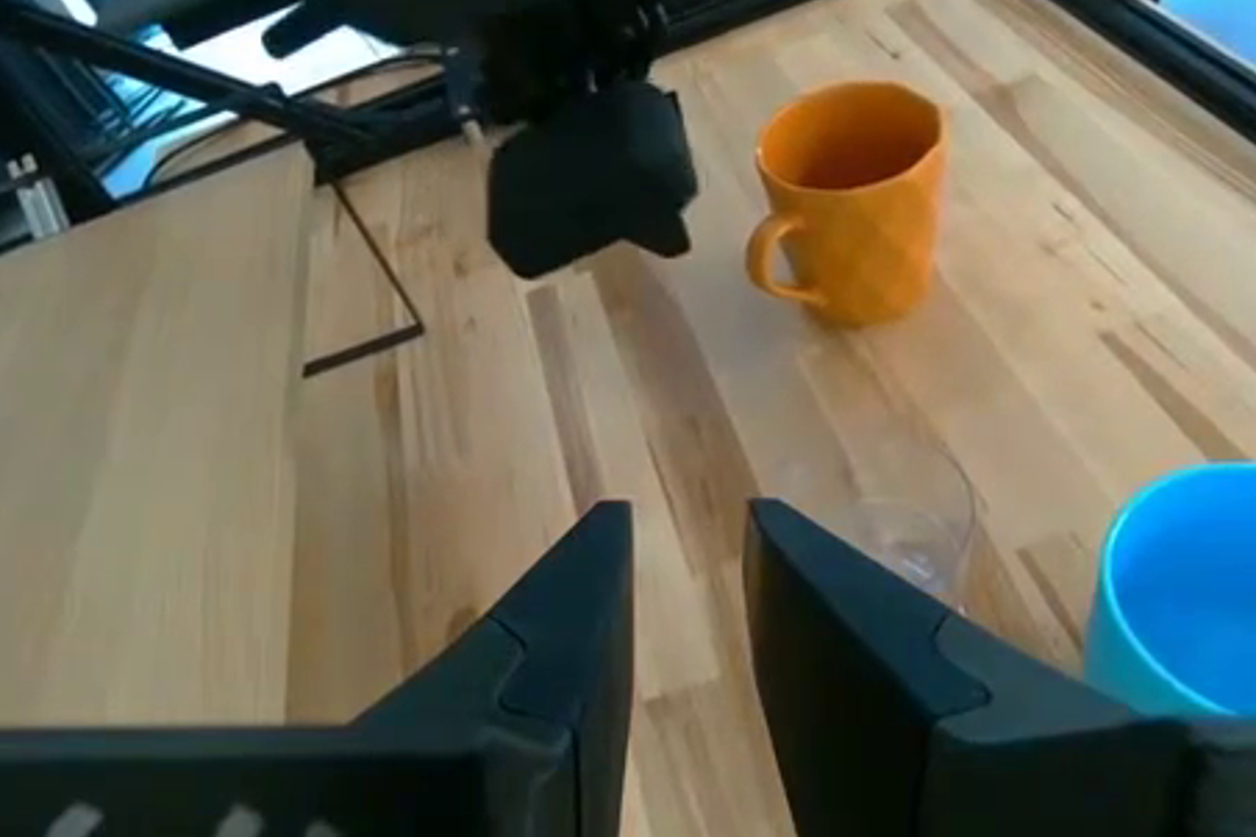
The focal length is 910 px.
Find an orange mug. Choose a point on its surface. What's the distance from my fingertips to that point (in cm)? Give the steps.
Where the fingertips would meet: at (697, 540), depth ≈ 10.9 cm
Orange mug: at (851, 148), depth ≈ 46.0 cm
Ahead = object depth - fingertip depth = 46.0 - 10.9 = 35.1 cm
Right of the fingertips ≈ 11.3 cm
Down from the fingertips ≈ -14.0 cm
Total distance = √(ahead² + right² + down²) = √(35.1² + 11.3² + (-14.0)²) = 39.4 cm
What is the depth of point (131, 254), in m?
0.444
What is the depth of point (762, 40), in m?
0.687
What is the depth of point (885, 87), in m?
0.437
